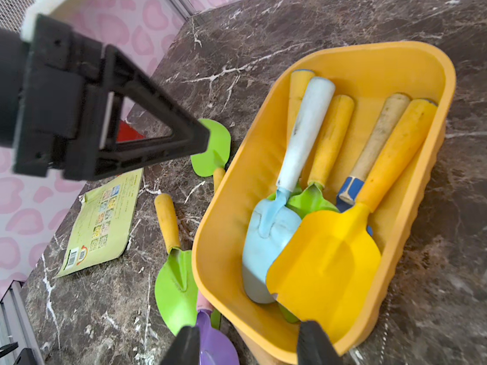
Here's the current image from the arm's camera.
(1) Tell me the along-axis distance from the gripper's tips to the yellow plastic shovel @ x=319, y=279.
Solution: 10.1 centimetres
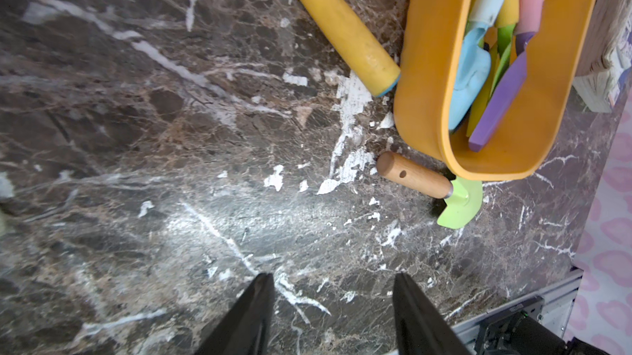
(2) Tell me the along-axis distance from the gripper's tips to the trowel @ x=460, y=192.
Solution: 15.1 centimetres
